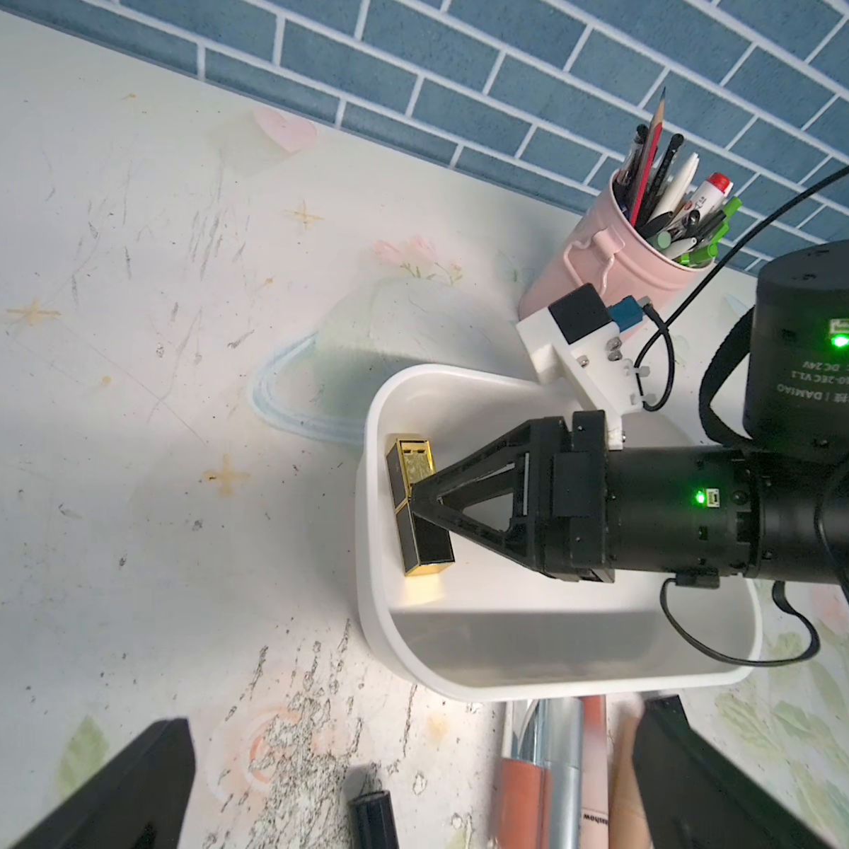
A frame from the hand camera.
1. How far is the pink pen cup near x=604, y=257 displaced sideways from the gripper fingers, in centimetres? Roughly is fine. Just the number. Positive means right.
14
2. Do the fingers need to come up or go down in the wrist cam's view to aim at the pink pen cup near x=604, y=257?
up
